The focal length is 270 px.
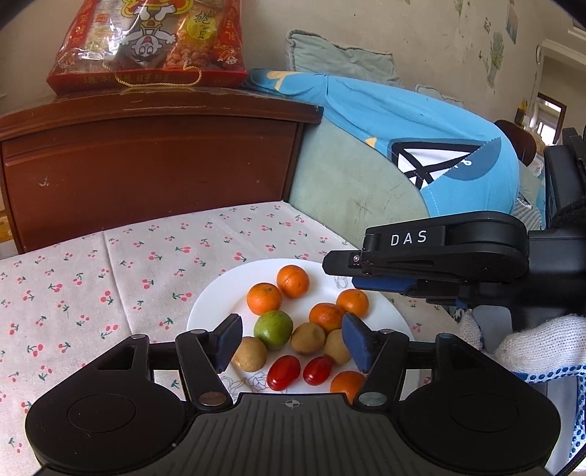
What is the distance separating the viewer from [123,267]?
24.4cm

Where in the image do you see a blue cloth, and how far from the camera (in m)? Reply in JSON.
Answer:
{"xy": [403, 121], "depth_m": 0.277}

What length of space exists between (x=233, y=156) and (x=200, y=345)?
12.80 inches

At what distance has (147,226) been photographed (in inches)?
12.13

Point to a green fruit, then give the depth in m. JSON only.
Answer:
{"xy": [273, 328], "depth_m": 0.200}

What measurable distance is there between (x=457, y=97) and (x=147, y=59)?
145.2 cm

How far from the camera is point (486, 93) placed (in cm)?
123.6

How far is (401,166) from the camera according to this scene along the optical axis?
0.29m

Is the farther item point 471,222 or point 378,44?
point 378,44

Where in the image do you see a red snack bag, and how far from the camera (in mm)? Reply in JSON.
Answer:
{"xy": [146, 44], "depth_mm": 317}

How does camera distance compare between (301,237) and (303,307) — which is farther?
(301,237)

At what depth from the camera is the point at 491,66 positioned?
112.3 cm

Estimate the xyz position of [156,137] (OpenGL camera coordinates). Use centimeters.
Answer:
(-16.6, 14.1, -28.1)

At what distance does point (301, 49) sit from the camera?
51.5 cm

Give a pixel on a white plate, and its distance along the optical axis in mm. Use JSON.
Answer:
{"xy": [216, 297], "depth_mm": 236}

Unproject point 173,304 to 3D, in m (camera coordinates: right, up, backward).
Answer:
(-0.108, -0.046, -0.225)

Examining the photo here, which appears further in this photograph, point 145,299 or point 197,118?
point 197,118

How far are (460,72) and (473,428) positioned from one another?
1.64 metres

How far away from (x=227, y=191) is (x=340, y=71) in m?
0.46

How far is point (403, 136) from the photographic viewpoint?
279mm

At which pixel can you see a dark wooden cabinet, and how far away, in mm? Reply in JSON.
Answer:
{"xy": [154, 164], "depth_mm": 299}

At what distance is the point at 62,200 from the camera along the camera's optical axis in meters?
0.24
